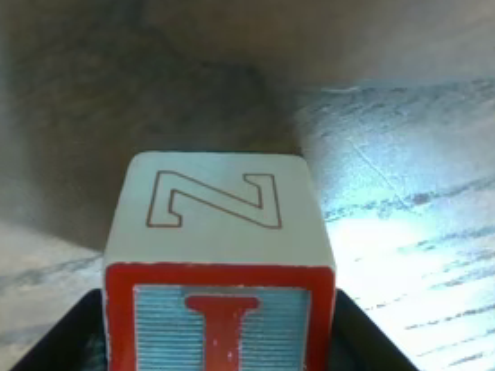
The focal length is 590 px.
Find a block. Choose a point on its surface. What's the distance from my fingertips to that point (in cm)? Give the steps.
Where the fingertips would meet: at (205, 318), depth ≈ 9.5 cm
Block: at (219, 257), depth ≈ 7.5 cm
Forward = object depth - fingertip depth = 7.5 - 9.5 = -2.0 cm
Right of the fingertips ≈ 0.2 cm
Down from the fingertips ≈ -1.5 cm
Total distance = sqrt(forward^2 + right^2 + down^2) = sqrt((-2.0)^2 + 0.2^2 + (-1.5)^2) = 2.5 cm
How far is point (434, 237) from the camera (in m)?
0.106
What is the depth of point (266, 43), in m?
0.092
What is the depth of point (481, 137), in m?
0.098
